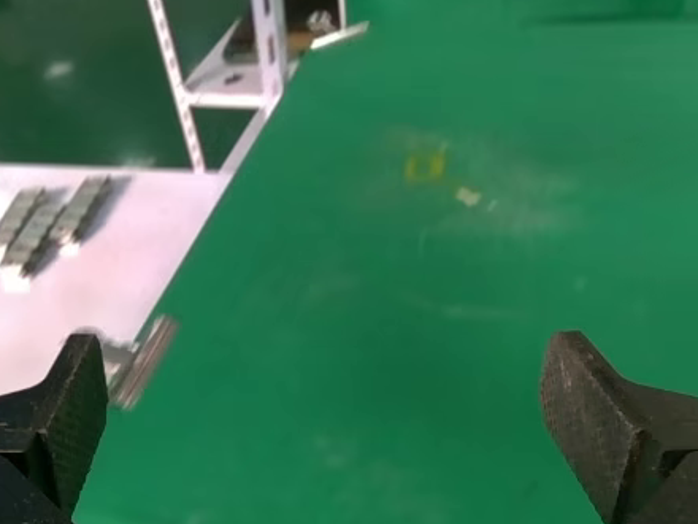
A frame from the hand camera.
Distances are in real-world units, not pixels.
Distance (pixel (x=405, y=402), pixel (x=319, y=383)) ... 5.1 centimetres
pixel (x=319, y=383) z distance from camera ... 40.6 centimetres
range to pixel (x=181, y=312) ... 45.7 centimetres
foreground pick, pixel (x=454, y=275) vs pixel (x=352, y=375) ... Pixel (x=352, y=375)
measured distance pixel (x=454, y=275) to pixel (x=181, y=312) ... 18.6 centimetres
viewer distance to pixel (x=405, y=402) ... 39.3 centimetres
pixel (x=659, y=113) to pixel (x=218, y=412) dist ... 46.6 centimetres
